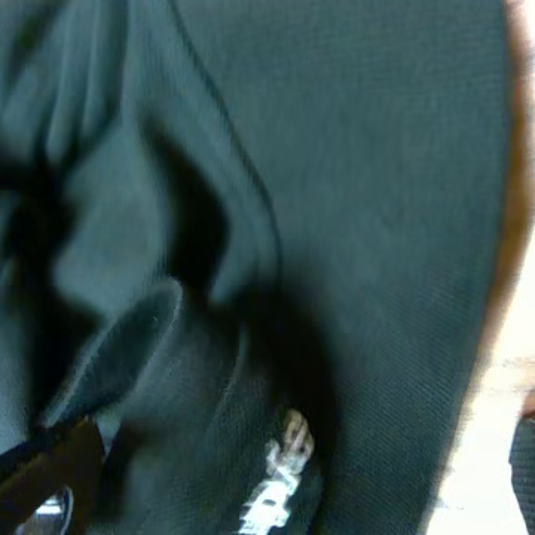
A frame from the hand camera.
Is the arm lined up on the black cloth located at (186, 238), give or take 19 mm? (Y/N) N
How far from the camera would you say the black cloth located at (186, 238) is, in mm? 115 mm
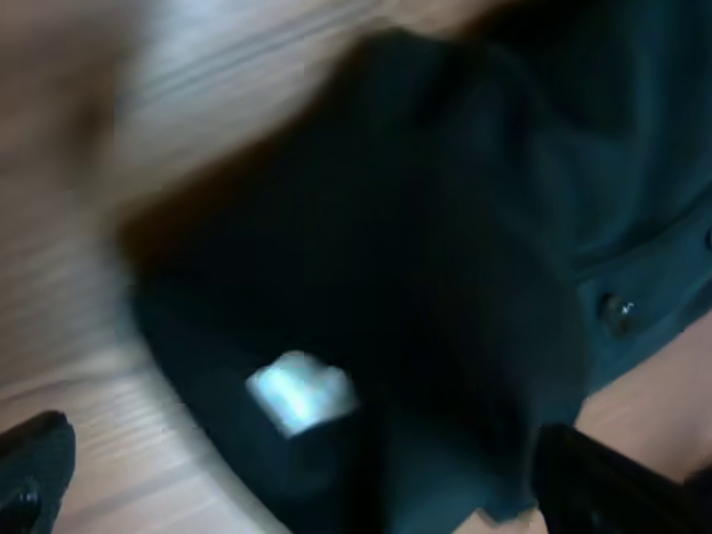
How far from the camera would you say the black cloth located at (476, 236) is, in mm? 151 mm
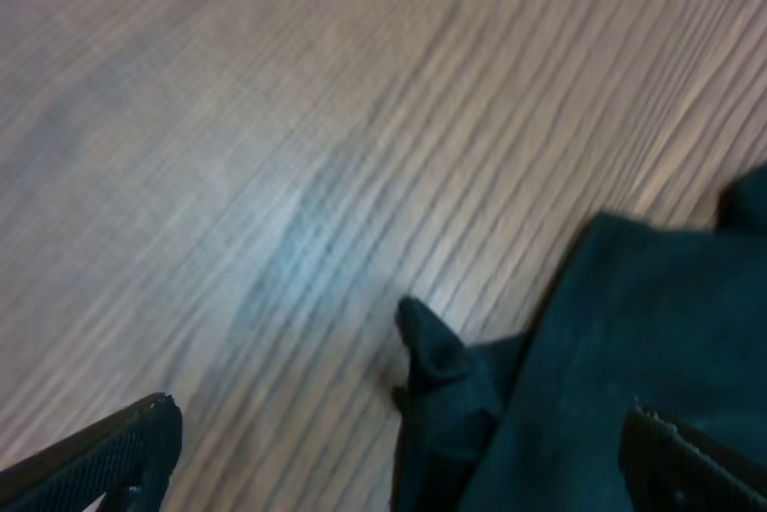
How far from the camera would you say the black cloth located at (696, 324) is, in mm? 202 mm
